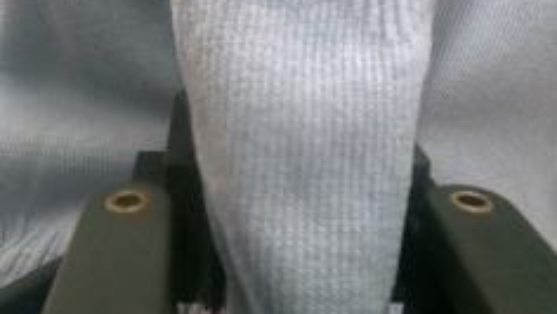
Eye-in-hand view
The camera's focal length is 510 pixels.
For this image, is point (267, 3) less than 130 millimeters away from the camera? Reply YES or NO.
YES
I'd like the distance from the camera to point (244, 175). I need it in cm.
Somewhere near 7.4 centimeters.
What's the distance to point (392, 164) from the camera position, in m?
0.076 meters, roughly.
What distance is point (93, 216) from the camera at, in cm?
Point (93, 216) sits about 7.5 centimeters away.
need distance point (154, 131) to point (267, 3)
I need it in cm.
Somewhere around 6.9 centimeters.
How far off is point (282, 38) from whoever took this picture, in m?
The camera is 0.073 meters from point (282, 38).
